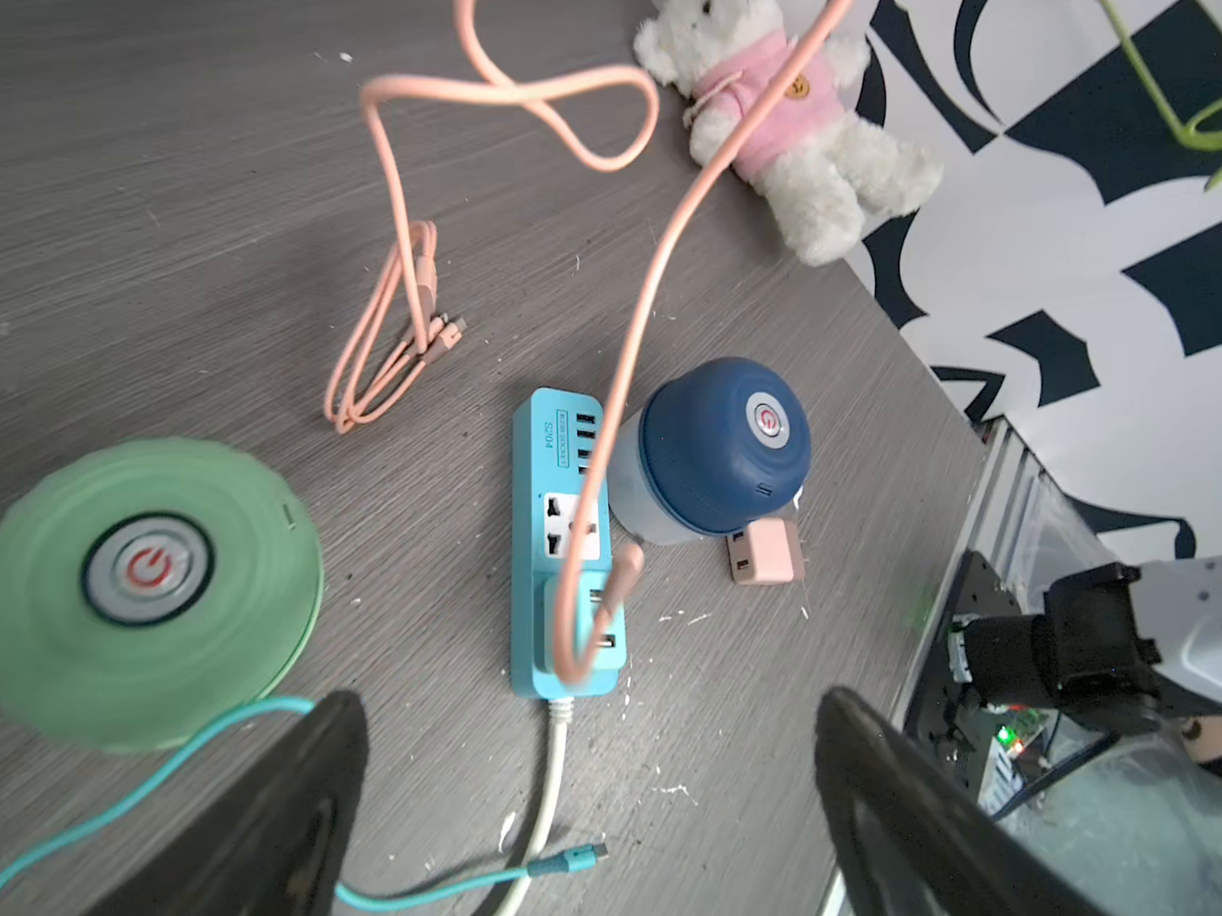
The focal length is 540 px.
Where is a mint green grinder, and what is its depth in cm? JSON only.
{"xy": [143, 595], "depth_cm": 14.2}
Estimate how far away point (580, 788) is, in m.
0.282
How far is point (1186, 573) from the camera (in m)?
0.318
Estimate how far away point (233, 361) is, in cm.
27.8
